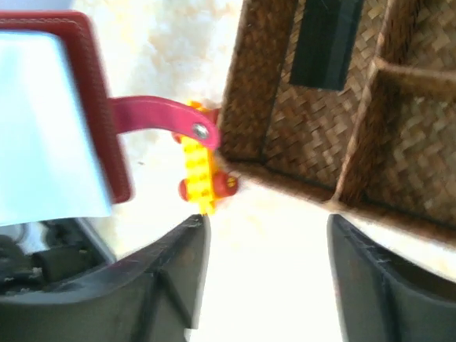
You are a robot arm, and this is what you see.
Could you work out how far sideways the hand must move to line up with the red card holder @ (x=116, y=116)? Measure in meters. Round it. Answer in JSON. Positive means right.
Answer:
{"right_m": -0.07}
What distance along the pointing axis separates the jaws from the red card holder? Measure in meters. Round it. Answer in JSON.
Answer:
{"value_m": 0.05}
